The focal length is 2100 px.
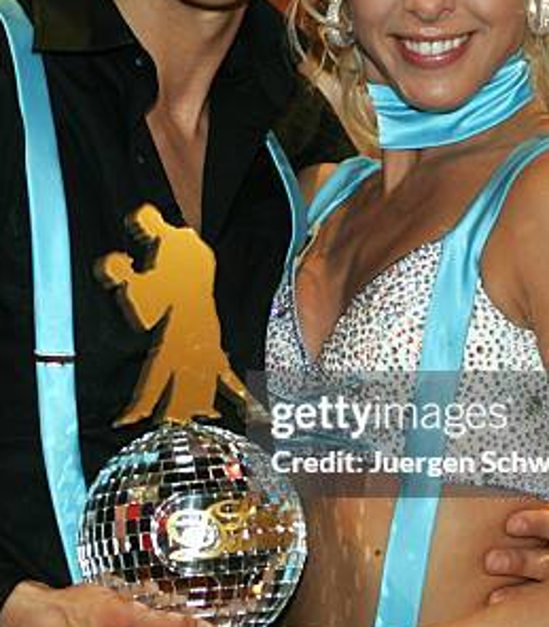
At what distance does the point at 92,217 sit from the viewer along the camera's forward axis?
2.02 metres

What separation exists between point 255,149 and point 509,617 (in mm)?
596

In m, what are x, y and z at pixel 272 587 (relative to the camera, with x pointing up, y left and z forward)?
(-0.23, 0.00, 1.78)

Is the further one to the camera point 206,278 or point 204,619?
point 206,278

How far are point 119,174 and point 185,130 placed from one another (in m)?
0.17

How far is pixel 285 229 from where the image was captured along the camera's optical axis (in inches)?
87.9

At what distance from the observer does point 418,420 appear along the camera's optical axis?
6.45ft

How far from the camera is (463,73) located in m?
2.08

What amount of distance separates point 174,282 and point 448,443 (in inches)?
12.2

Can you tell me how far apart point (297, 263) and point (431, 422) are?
0.31m

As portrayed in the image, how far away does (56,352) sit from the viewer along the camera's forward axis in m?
1.95

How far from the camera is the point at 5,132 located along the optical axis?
1.98m

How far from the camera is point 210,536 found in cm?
172

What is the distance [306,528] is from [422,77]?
1.55 feet

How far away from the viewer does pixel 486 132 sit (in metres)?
2.11

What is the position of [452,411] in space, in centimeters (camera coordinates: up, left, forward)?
(-9, -16, 195)

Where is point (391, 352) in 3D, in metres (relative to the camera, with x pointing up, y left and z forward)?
(-0.04, -0.11, 1.99)

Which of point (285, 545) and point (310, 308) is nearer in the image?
point (285, 545)

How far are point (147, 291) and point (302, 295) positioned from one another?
0.21 metres

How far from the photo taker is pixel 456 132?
2.12m

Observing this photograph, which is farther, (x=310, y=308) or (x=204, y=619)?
(x=310, y=308)
